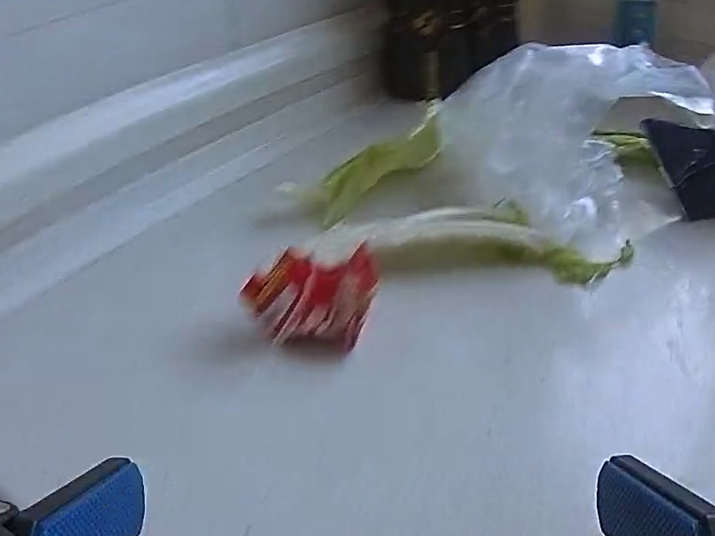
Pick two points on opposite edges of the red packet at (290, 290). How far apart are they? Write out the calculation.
Physical size ≈ 4.6 cm
Edge pixels: (243, 285), (372, 299)
Apparent size = sqrt((372 - 243)^2 + (299 - 285)^2) = 130 px
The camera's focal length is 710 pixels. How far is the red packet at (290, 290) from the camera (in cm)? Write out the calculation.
Distance = focal length * physical size / apparent size = 710 * 4.6 / 130 = 25.1 cm
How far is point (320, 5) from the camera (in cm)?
43.7
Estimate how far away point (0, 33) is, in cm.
26.4
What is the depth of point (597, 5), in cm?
51.5
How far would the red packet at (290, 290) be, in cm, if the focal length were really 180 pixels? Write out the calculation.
Distance = focal length * physical size / apparent size = 180 * 4.6 / 130 = 6.4 cm
